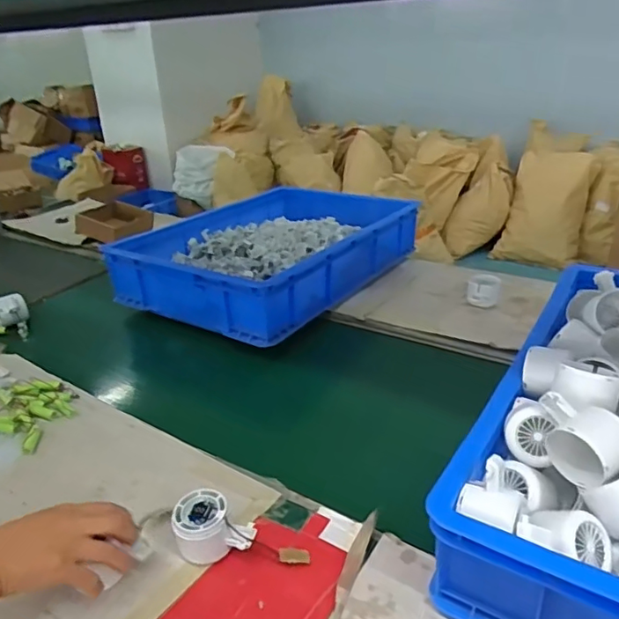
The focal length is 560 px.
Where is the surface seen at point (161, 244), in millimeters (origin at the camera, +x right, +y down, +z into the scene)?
(-305, -135, 1148)

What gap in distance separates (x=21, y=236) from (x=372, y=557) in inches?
55.89

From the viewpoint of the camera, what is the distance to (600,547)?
1.484ft

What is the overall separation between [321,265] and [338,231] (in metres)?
0.190

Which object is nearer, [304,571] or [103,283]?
[304,571]

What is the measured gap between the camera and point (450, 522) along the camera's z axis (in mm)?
462

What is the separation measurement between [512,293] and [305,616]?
74.3 cm

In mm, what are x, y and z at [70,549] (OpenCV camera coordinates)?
(-215, 216, 500)

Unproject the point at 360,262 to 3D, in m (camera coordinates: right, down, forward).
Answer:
(0.103, -0.094, 1.119)

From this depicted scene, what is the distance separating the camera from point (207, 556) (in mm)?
566

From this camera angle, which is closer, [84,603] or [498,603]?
[498,603]

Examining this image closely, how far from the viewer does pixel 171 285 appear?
1.006 m

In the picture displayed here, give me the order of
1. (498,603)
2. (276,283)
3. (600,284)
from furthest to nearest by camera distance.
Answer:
(276,283)
(600,284)
(498,603)

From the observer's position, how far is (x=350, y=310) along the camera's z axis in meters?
1.050

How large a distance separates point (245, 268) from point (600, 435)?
757 millimetres

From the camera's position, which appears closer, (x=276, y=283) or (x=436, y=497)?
(x=436, y=497)

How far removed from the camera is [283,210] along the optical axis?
1.448 metres

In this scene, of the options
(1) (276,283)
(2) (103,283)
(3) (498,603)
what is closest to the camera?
(3) (498,603)

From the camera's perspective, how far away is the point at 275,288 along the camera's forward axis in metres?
0.901

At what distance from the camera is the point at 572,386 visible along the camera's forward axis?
0.525 meters

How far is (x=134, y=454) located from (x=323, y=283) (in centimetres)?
45.8

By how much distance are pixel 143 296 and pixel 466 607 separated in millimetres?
779

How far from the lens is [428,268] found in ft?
3.935
